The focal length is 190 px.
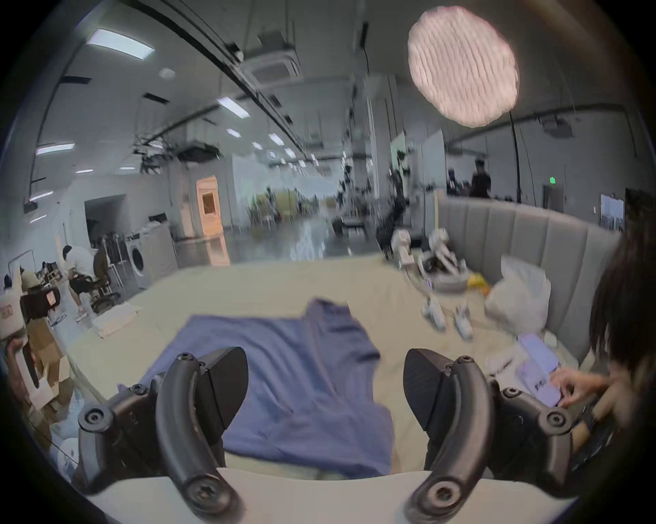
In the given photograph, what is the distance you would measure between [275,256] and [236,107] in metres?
3.809

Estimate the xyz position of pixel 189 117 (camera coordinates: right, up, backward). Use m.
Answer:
(-3.782, 3.950, -3.372)

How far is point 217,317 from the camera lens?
0.634 metres

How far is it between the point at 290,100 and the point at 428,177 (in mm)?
6254

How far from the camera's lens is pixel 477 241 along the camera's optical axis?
0.740 m

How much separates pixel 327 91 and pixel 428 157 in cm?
544.1

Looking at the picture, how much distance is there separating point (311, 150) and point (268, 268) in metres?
7.551

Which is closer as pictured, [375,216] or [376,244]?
[376,244]

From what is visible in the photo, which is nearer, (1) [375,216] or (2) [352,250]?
(2) [352,250]

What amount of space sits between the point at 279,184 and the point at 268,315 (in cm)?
733.3

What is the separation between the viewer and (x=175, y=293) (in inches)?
32.99

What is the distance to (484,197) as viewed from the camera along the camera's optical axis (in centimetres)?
305.8

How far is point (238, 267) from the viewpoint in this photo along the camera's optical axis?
119.8cm

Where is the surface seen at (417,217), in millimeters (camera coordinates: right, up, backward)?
(1871, 945, -3717)

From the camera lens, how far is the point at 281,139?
6502 millimetres

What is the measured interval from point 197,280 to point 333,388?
3.428ft

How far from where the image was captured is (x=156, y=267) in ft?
6.638

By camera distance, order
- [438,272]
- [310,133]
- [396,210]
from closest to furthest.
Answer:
1. [438,272]
2. [396,210]
3. [310,133]

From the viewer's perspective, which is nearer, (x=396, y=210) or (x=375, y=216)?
(x=396, y=210)

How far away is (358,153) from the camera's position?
271.29 inches

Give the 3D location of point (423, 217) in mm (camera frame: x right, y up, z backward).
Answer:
(1850, 874, -3432)

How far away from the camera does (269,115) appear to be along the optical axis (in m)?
4.602

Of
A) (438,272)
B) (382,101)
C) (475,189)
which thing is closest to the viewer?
(438,272)
